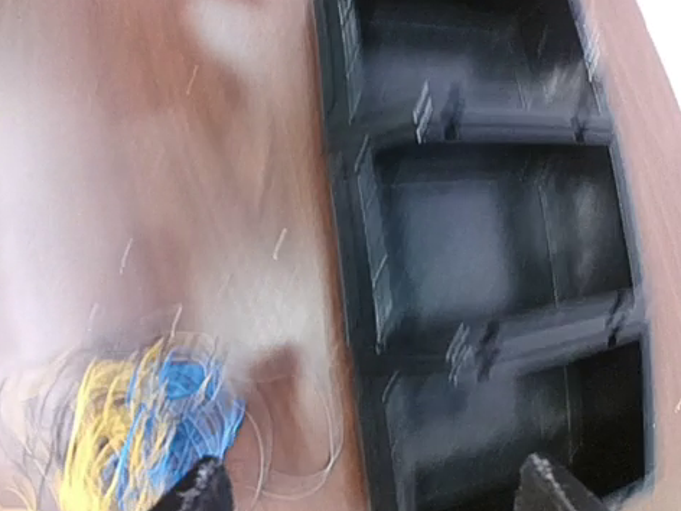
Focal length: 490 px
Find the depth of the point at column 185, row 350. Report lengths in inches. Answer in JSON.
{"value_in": 10.3}

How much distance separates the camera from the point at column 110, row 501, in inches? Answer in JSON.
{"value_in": 9.5}

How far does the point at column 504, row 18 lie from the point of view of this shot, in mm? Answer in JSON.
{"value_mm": 332}

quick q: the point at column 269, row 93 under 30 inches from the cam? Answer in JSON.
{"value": true}

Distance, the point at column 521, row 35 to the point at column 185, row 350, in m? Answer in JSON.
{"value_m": 0.325}

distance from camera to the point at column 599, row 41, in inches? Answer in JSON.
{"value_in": 14.1}

